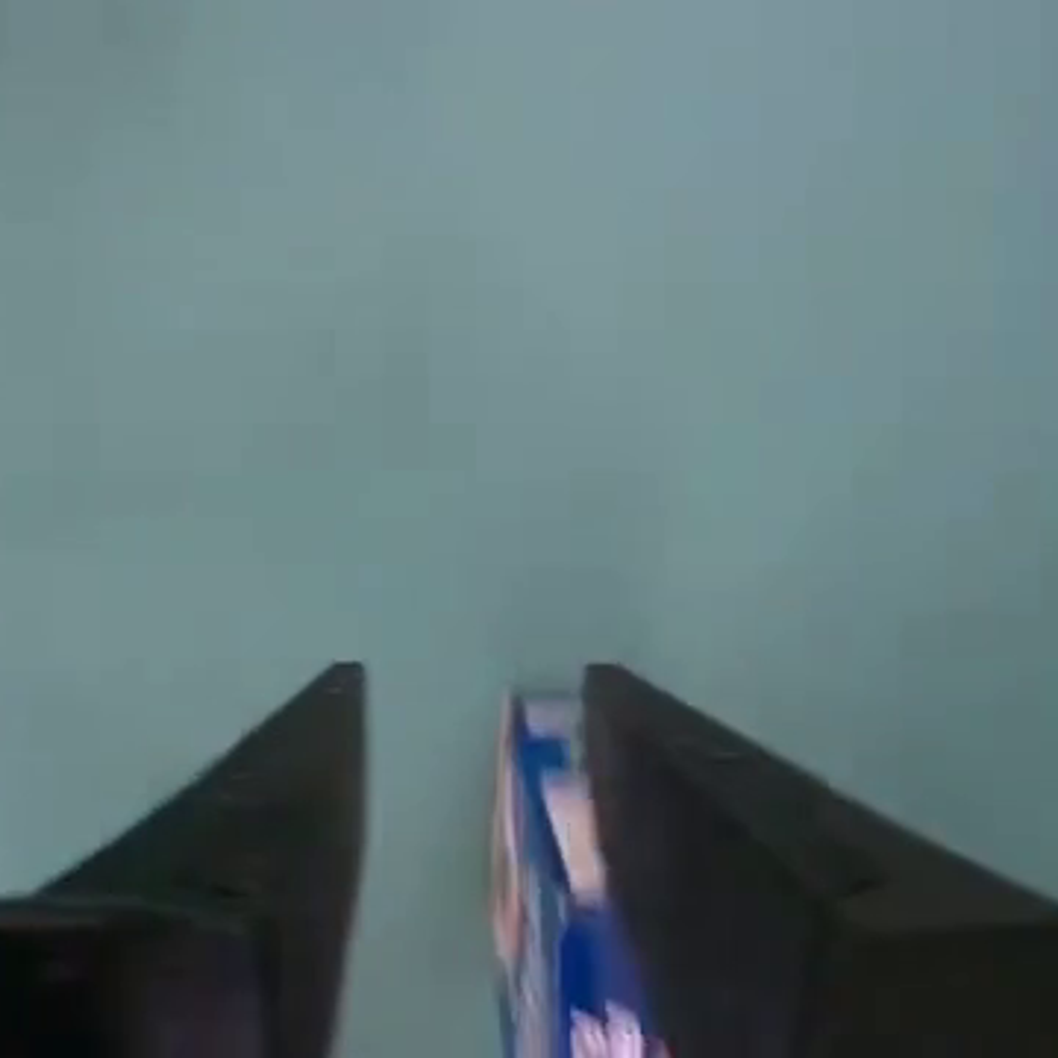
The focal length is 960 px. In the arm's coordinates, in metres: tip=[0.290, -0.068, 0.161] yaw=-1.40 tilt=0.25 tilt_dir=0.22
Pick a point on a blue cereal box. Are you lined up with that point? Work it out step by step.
Blue cereal box: at (574, 1015)
Spot straight below the gripper: (434, 550)
Offset right in the picture ≈ 0.021 m
Offset up in the picture ≈ -0.068 m
Picture right, in the arm's axes = (cos(yaw), sin(yaw)) = (cos(-1.40), sin(-1.40)) = (0.170, -0.985)
Picture up, in the arm's axes = (-sin(yaw), cos(yaw)) = (0.985, 0.170)
Move = offset right × picture right + offset up × picture up = 0.021 × (0.170, -0.985) + (-0.068) × (0.985, 0.170) = (-0.063, -0.032) m
Goal = tip + move = (0.290, -0.068) + (-0.063, -0.032) = (0.227, -0.100) m
Distance to move = √((-0.063)² + (-0.032)²) = 0.071 m
Lined up (within 0.02 m)? 0.071 ≥ 0.02, so no
